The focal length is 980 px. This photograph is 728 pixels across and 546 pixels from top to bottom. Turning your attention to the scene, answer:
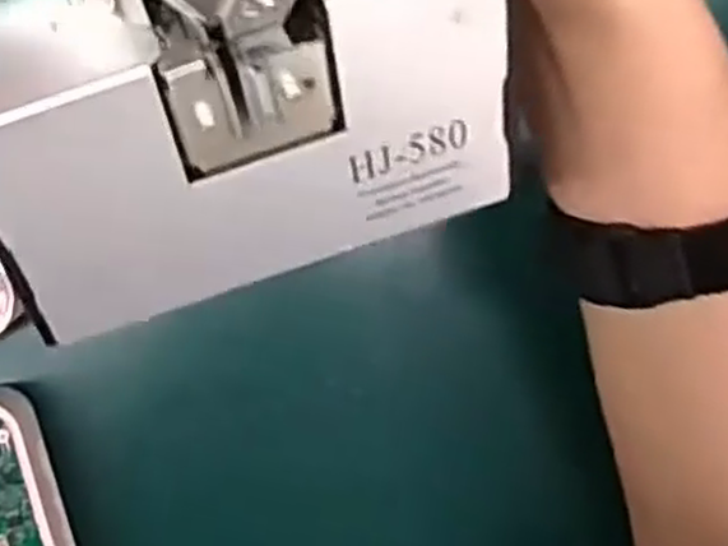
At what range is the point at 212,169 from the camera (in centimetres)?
22.0

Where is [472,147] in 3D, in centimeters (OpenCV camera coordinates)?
(2.3, -3.1, 24.6)

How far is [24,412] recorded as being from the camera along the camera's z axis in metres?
0.368

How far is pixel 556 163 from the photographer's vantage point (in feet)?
0.997

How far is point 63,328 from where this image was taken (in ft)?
0.824

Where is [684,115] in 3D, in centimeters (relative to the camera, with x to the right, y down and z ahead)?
(7.7, -4.1, 27.3)

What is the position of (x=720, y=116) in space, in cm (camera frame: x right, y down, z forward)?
(8.6, -4.1, 27.6)

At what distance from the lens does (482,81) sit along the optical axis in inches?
9.15

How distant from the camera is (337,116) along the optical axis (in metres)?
0.224

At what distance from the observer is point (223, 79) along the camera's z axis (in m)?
0.203

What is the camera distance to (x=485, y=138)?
0.805 feet

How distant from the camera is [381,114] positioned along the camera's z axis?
228mm
